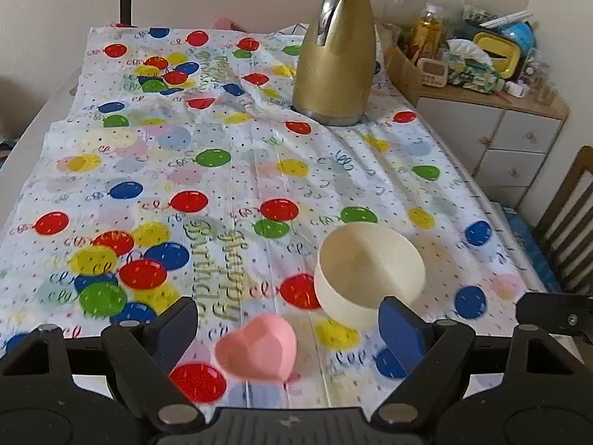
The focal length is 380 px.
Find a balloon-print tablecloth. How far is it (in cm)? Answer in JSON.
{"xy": [213, 180], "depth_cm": 49.4}
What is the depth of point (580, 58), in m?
0.80
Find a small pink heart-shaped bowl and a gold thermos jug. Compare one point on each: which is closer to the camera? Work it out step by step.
Small pink heart-shaped bowl: pixel (255, 353), depth: about 32.5 cm
Gold thermos jug: pixel (336, 50), depth: about 55.6 cm
Depths: 32.5 < 55.6
Closer to the camera: small pink heart-shaped bowl
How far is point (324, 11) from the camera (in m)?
0.50
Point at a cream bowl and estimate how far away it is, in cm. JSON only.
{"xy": [368, 276], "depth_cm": 41.1}
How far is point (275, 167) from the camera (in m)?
0.53
